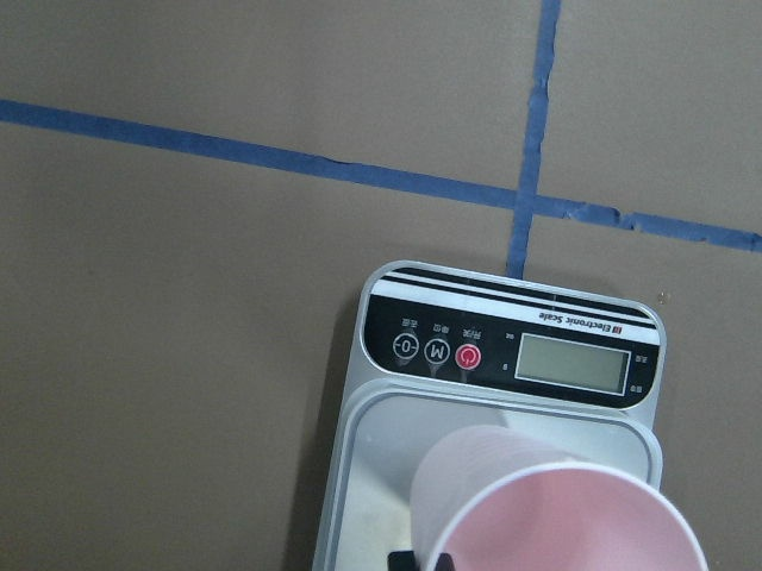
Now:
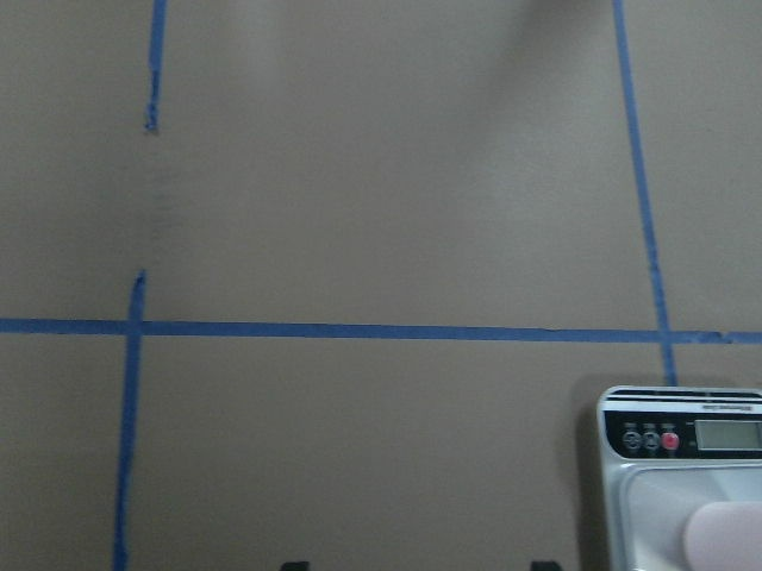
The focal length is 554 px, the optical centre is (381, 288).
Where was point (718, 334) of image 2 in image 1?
[614, 213]
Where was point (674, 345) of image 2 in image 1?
[537, 217]
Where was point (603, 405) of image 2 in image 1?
[372, 285]
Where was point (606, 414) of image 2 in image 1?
[372, 300]
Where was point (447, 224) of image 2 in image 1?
out of view
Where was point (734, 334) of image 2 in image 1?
[639, 217]
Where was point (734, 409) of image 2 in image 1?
[591, 327]
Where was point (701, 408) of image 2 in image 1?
[537, 317]
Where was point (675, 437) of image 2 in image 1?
[477, 352]
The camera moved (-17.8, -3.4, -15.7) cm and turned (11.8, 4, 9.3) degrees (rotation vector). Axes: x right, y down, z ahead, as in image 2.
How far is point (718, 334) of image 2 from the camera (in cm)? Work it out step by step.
In image 1: (614, 213)
Lens distortion: small
Corrected for the turn = (614, 213) rotated by (-11.8, -4, -9.3) degrees = (562, 295)
Parallax in x = 562 - 718 = -156 px
Pixels from centre = 562 - 381 = 181 px
Depth = (focal length × move right - pixels from centre × move ahead) / parallax = (554 × (-17.8) - 181 × (-15.7)) / (-156) = (-9861.2 - (-2841.7)) / (-156) = -7019.5 / (-156) = 45.0 cm
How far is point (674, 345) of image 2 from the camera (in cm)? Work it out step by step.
In image 1: (537, 217)
Lens distortion: small
Corrected for the turn = (537, 217) rotated by (-11.8, -4, -9.3) degrees = (491, 311)
Parallax in x = 491 - 674 = -183 px
Pixels from centre = 491 - 381 = 110 px
Depth = (focal length × move right - pixels from centre × move ahead) / parallax = (554 × (-17.8) - 110 × (-15.7)) / (-183) = (-9861.2 - (-1727)) / (-183) = -8134.2 / (-183) = 44.4 cm
